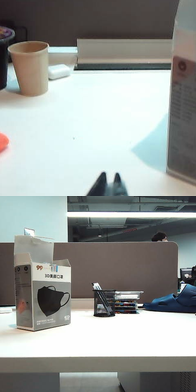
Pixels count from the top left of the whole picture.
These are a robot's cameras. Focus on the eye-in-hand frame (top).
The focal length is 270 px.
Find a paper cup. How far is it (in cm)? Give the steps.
Location: (28, 68)
Edge pixels: (28, 41), (28, 95)
Size in pixels = 95 − 41 = 54 px
Physical size ≈ 11.1 cm
Distance = focal length × physical size ÷ size in pixels = 270 × 11.1 ÷ 54 = 55.5 cm
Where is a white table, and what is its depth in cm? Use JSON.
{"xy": [106, 120], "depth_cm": 46.1}
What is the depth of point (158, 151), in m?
0.389
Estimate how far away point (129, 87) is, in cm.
58.5
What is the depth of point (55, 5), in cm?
72.0
